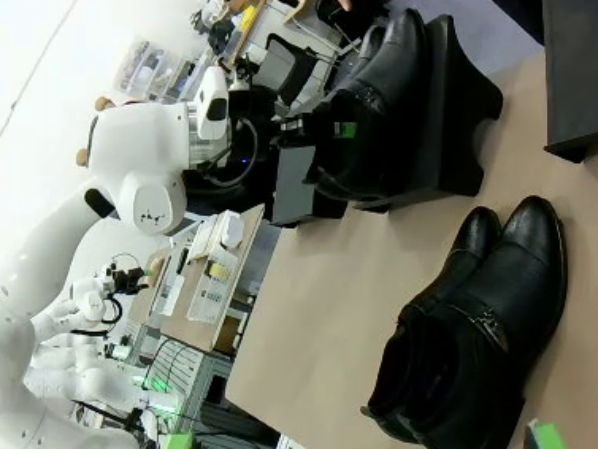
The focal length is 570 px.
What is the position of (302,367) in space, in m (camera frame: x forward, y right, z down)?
(0.955, 0.004, 0.241)

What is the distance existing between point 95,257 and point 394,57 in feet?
16.688

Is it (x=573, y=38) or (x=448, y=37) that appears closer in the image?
(x=573, y=38)

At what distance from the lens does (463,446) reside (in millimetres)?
476

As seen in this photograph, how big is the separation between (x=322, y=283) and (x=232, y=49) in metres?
4.209

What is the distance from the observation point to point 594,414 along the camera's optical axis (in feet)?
1.380

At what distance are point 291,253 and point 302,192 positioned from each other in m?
0.191

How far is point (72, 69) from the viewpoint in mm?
5369

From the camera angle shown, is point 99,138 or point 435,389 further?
point 99,138

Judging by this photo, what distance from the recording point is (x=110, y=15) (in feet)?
18.416

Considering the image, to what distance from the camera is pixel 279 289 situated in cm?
120.4

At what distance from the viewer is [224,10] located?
525.9 cm

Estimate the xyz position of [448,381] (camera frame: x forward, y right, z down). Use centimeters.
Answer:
(49.0, 13.4, 14.0)

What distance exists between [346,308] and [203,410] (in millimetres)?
1472

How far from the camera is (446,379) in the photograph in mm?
492

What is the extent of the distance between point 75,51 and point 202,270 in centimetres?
401.5

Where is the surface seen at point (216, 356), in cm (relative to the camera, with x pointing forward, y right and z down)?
(212.7, -31.7, 49.4)

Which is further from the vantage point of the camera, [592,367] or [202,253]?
[202,253]

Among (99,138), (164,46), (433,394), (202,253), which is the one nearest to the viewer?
(433,394)

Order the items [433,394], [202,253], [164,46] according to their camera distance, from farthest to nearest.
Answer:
[164,46] → [202,253] → [433,394]

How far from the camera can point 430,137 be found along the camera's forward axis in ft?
2.381

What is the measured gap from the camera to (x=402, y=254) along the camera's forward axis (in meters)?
0.825

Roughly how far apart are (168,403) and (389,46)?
75.97 inches
